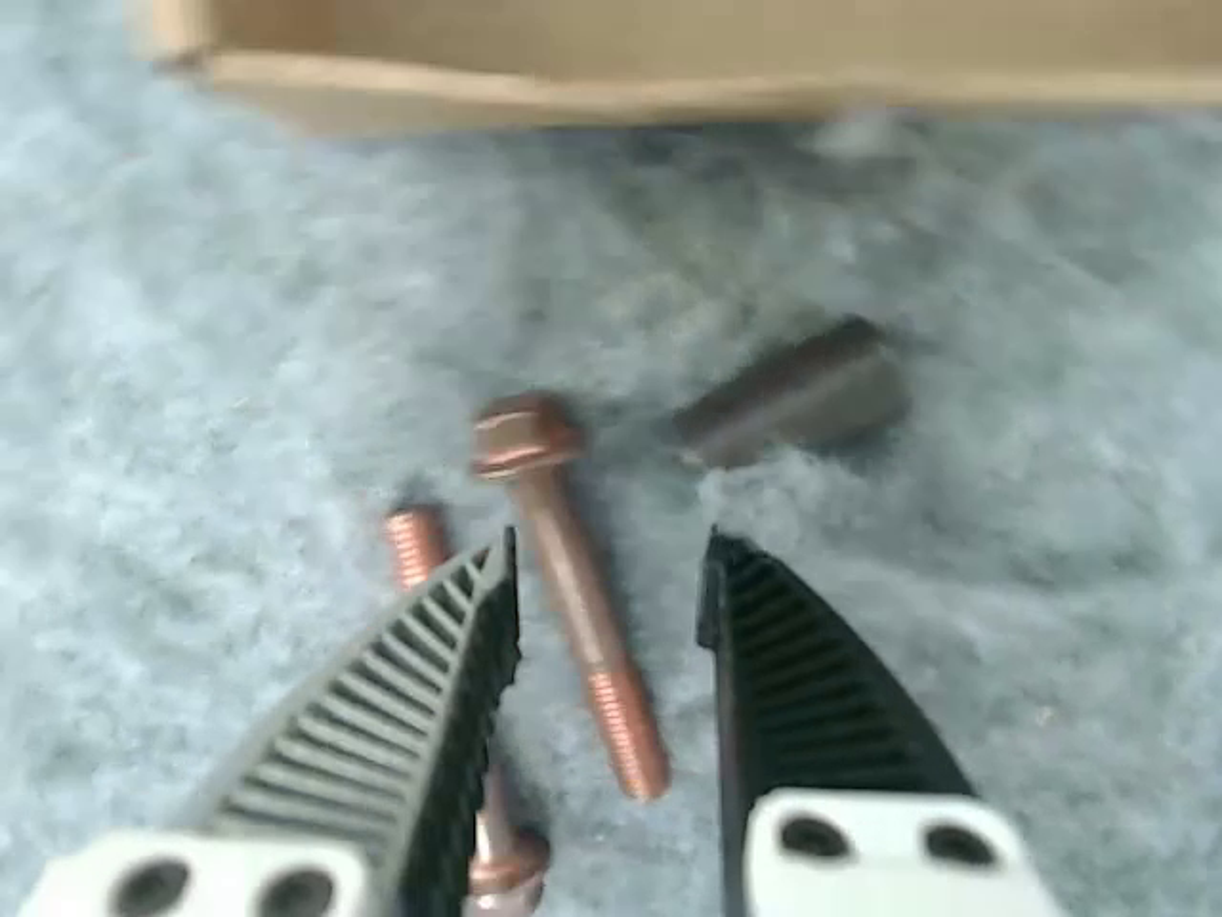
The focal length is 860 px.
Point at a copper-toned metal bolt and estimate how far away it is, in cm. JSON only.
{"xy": [527, 438], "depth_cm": 13.6}
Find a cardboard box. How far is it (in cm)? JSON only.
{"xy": [358, 67], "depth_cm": 9.6}
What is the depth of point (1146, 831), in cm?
15.4
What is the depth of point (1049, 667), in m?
0.148
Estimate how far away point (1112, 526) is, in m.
0.143
